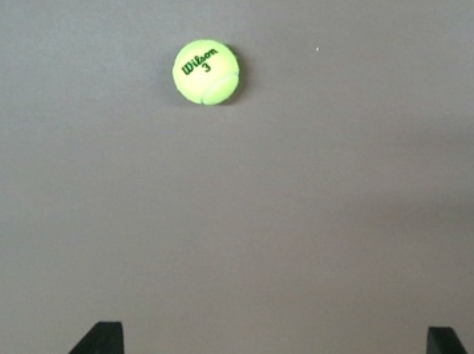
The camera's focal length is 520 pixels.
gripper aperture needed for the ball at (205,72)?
Approx. 6.6 cm.
